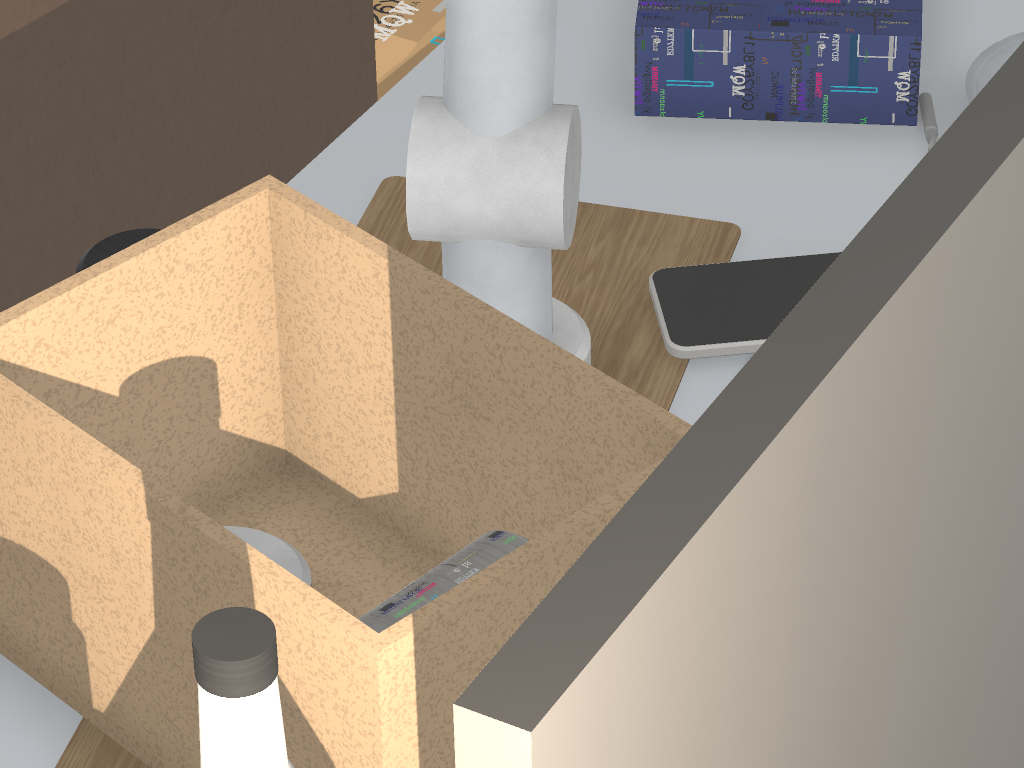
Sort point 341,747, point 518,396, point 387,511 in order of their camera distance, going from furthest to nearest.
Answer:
1. point 387,511
2. point 518,396
3. point 341,747

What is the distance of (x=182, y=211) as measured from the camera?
2.717m

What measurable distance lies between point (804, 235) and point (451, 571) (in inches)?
19.04

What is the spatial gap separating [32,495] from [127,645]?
8.0 centimetres

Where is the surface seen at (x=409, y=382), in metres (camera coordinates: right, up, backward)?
(-0.049, 0.001, -1.758)

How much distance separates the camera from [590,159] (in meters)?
2.107

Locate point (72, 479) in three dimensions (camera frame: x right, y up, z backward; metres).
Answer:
(-0.194, -0.042, -1.633)

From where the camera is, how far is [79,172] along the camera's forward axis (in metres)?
2.576

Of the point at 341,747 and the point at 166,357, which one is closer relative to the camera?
the point at 341,747

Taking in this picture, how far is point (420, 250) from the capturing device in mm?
2033

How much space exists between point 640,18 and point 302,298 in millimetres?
400

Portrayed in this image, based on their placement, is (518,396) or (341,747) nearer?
(341,747)

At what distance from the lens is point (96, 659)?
5.552 feet

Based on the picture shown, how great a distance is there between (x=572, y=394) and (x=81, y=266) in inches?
11.45

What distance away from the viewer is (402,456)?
1791 millimetres

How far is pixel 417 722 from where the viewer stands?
5.057 feet

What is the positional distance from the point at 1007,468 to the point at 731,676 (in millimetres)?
191

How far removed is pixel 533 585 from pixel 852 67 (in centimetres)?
63.9

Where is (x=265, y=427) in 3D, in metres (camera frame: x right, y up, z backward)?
(-0.123, -0.022, -1.853)

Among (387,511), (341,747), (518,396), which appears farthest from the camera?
(387,511)

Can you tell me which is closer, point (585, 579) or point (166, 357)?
point (585, 579)

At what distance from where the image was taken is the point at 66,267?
2.596 metres

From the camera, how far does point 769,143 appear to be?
2117 mm
